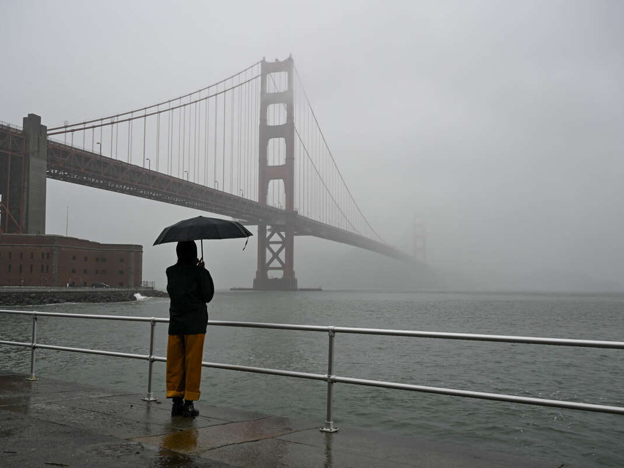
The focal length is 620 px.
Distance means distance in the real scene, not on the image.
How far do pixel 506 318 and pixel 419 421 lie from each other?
27.9m

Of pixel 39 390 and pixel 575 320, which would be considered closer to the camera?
pixel 39 390

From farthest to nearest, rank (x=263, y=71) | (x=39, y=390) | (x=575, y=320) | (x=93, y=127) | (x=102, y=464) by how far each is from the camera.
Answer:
(x=263, y=71)
(x=93, y=127)
(x=575, y=320)
(x=39, y=390)
(x=102, y=464)

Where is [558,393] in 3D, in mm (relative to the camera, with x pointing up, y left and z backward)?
(-2882, -4462, -11278)

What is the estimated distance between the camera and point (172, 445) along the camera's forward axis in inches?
140

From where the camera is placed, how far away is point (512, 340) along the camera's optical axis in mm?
3542

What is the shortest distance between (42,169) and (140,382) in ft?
142

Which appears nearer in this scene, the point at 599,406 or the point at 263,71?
the point at 599,406

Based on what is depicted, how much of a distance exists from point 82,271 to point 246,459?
61.3 meters

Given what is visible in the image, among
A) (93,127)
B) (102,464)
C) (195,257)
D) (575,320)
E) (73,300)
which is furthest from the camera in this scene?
(93,127)

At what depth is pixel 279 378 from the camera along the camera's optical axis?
43.1ft

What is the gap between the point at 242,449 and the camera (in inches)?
139

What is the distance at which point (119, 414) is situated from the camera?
4378 millimetres

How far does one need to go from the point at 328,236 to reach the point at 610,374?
55670 millimetres

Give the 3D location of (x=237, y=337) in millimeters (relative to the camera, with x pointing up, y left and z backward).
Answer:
(-3583, 2600, -21578)

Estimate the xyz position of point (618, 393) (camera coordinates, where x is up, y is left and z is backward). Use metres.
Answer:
(-2.91, -5.58, -11.37)

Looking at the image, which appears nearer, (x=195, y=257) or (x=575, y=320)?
(x=195, y=257)

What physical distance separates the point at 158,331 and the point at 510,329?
15.3m

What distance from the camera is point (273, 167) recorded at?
71287 millimetres

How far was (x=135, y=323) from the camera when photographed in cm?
2884

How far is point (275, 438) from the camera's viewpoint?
3.82 m

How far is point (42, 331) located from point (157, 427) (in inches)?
839

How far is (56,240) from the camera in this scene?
5505 cm
